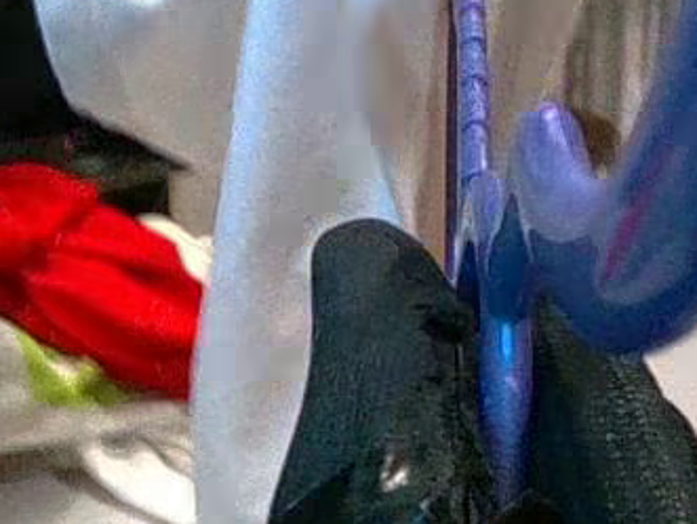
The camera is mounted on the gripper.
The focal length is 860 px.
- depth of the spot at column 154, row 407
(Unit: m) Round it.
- The camera sees the spot at column 154, row 407 at a depth of 0.53 metres.
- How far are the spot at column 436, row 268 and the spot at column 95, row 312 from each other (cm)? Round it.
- A straight line from the spot at column 436, row 268 to the spot at column 95, row 312 would be 47 centimetres long.
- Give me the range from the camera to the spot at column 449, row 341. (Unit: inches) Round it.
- The spot at column 449, row 341 appears at a camera distance of 3 inches.
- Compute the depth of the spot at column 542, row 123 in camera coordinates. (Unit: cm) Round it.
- The range from the camera to the spot at column 542, row 123 is 7 centimetres.
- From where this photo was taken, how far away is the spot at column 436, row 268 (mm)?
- Looking through the camera, the spot at column 436, row 268 is about 82 millimetres away.
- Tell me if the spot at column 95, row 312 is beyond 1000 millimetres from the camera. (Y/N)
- N
